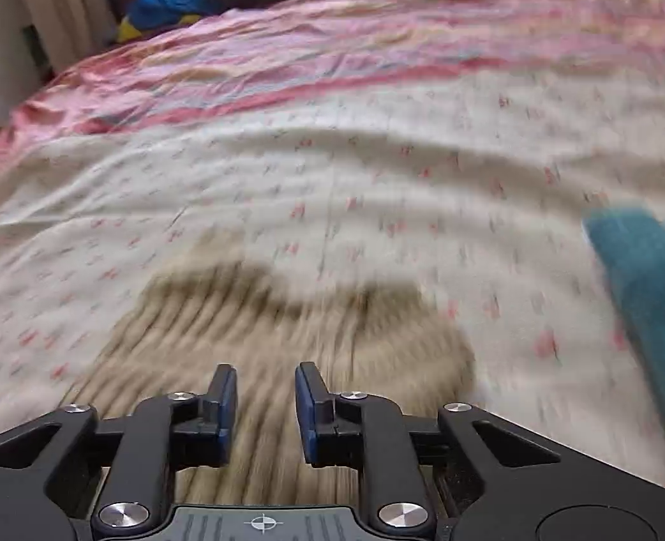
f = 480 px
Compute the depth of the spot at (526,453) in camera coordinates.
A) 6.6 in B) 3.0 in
B
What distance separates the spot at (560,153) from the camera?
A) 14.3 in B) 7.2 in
A
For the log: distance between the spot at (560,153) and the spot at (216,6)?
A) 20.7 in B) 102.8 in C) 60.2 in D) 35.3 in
C
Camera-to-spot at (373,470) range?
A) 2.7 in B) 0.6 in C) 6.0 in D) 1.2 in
A
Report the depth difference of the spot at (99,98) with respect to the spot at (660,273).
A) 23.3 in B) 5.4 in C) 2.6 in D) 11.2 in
A
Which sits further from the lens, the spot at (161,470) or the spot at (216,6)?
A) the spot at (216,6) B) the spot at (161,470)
A
